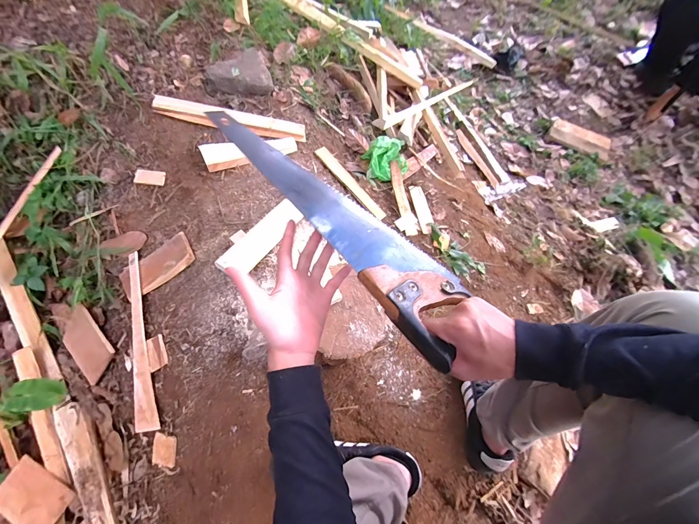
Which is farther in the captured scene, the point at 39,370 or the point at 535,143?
the point at 535,143

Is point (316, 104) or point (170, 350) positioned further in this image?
point (316, 104)

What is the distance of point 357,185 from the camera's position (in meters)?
0.96

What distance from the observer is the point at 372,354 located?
694 mm

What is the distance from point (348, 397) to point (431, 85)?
138.3 cm

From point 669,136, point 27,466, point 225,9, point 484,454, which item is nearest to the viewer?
point 484,454

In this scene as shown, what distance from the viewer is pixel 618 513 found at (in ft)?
1.12

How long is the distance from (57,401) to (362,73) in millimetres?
1480

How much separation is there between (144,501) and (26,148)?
904mm

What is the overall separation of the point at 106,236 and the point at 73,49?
1.609ft

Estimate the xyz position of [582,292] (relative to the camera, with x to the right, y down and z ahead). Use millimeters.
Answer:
(796, 103, 1049)

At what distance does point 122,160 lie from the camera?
2.649ft

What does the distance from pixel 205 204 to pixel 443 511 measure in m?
0.86

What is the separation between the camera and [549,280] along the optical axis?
3.511 feet

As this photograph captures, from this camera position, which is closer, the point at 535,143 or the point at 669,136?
the point at 535,143

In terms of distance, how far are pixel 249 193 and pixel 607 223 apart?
1.51 meters

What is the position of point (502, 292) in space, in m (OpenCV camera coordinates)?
(0.479, 0.096, 0.966)

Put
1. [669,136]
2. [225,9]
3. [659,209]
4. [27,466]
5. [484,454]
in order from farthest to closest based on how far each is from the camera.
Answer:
[669,136], [659,209], [225,9], [27,466], [484,454]

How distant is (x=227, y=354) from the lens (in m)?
0.65

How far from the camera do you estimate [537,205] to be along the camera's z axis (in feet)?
4.52

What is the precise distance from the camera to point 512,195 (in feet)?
4.53

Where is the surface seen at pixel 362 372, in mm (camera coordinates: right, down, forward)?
(29, 242, 674)

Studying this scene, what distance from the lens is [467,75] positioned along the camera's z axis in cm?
189.1
